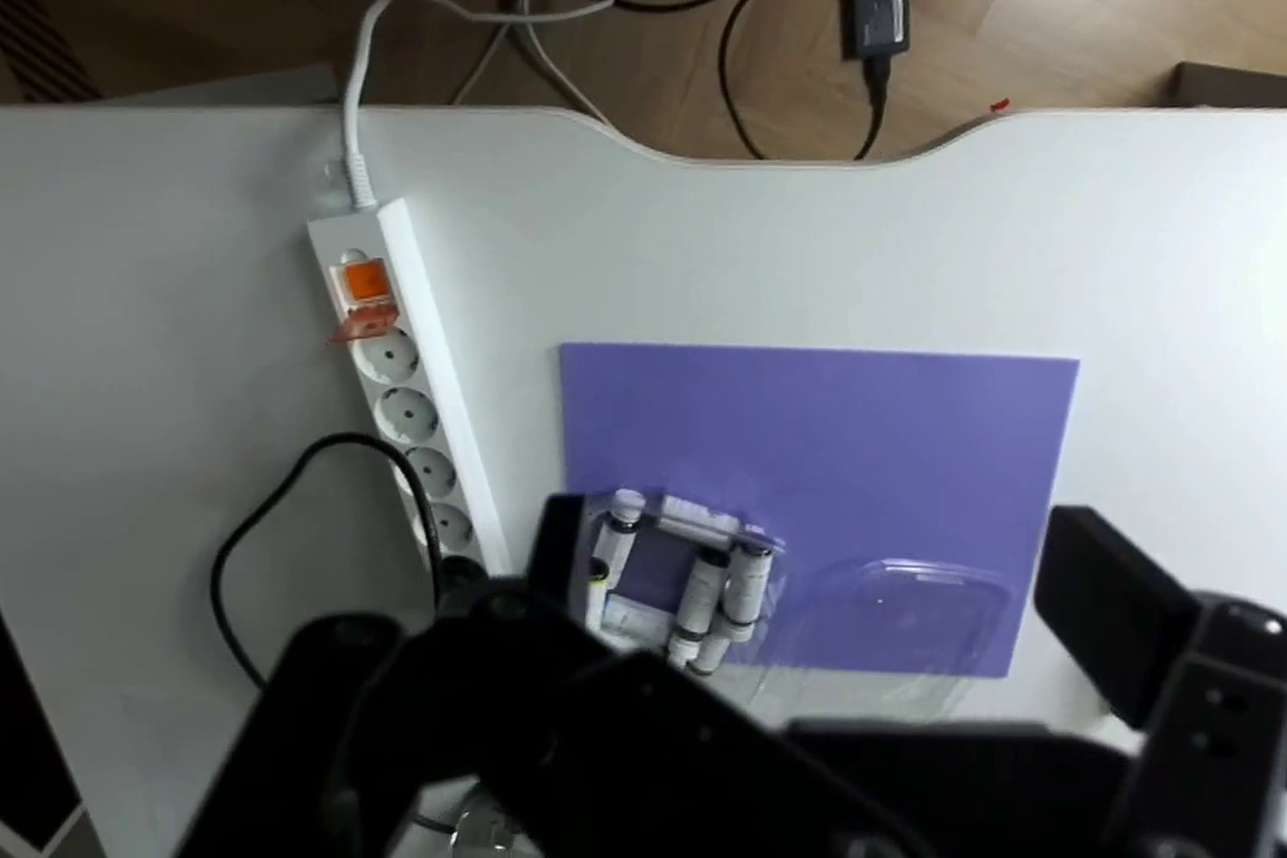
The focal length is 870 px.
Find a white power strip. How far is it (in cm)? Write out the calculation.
Position in the image: (405, 367)
Edges: (372, 409), (458, 383)
Apparent size = sqrt((458 - 372)**2 + (409 - 383)**2) = 90 px
Actual size ~ 5.6 cm
Depth = focal length * actual size / apparent size = 870 * 5.6 / 90 = 54.1 cm
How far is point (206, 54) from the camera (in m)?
1.243
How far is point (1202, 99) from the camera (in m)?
1.092
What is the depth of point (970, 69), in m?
1.168
